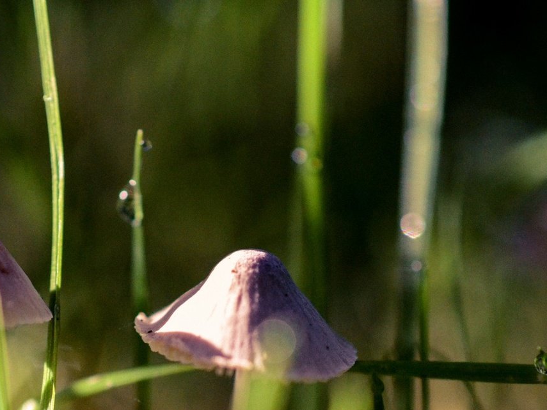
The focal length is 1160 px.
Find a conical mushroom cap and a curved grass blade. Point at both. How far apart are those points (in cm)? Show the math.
Conical mushroom cap: pixel (249, 323), depth ≈ 10.8 cm
Curved grass blade: pixel (100, 386), depth ≈ 11.7 cm
Gap in the image plane ≈ 1.6 cm
Depth gap = 11.7 − 10.8 = 0.9 cm
Total distance = √(gap in the image plane² + depth gap²) = √(1.6² + 0.9²) = 1.8 cm
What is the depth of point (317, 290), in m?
0.13
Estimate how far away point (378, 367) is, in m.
0.12
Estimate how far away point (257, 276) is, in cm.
11.0
